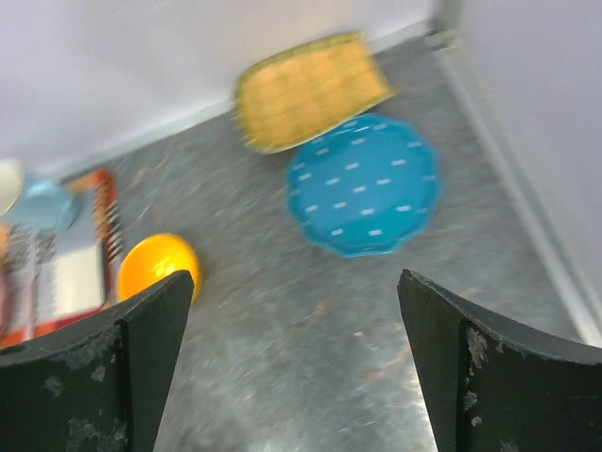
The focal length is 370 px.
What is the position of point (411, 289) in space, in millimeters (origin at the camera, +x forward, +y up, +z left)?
(134, -23, -41)

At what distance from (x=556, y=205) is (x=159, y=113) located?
58.0 cm

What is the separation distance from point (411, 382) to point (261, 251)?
9.69 inches

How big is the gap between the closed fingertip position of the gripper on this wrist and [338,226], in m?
0.34

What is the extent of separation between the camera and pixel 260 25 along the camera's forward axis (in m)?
0.50

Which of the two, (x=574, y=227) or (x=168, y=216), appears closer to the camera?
(x=574, y=227)

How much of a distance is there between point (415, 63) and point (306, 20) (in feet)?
0.55

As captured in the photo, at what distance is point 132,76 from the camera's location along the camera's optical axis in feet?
1.69

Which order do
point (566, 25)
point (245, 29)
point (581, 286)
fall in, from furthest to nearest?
point (245, 29) → point (581, 286) → point (566, 25)

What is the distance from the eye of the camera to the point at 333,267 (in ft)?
1.56

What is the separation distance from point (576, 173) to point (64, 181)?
0.73 metres

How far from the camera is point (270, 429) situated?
44.0cm

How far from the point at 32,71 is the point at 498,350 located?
1.948 ft

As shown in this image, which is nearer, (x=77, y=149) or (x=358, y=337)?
(x=358, y=337)

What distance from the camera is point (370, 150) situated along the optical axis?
0.50 m

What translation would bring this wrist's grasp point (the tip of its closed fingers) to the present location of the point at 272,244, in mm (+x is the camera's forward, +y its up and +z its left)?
(355, -3, 35)

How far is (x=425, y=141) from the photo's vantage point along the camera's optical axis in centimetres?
49.4

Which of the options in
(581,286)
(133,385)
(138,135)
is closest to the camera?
(133,385)

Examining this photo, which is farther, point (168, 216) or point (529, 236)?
point (168, 216)

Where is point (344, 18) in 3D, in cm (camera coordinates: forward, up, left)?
(52.1, 29.7, -6.5)

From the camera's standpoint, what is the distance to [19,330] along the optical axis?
55.5 centimetres

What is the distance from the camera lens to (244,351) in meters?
0.47

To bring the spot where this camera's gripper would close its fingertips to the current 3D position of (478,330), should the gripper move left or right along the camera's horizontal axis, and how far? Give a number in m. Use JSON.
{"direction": "right", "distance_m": 0.044}

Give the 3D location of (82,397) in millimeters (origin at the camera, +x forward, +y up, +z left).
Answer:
(74, -35, 44)

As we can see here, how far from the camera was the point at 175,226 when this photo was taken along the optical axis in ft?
1.79

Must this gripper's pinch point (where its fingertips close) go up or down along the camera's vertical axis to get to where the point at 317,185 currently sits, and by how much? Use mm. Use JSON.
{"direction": "up", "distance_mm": 78}

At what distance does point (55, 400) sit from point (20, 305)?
0.64m
